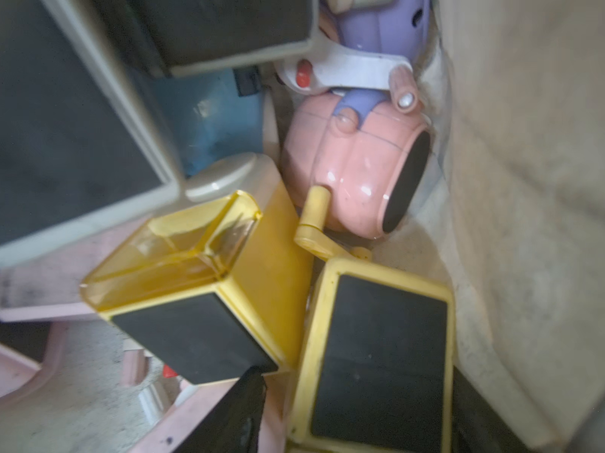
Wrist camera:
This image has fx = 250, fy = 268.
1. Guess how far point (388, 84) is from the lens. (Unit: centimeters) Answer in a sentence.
Point (388, 84) is at a depth of 11.7 cm.
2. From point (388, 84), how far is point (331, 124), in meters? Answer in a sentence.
The straight-line distance between point (388, 84) and point (331, 124) is 0.031 m.
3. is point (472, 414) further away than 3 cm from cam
Yep.
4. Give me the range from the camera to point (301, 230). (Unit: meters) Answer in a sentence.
In this image, the depth of point (301, 230) is roughly 0.110 m.
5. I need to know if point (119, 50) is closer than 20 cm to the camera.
Yep.
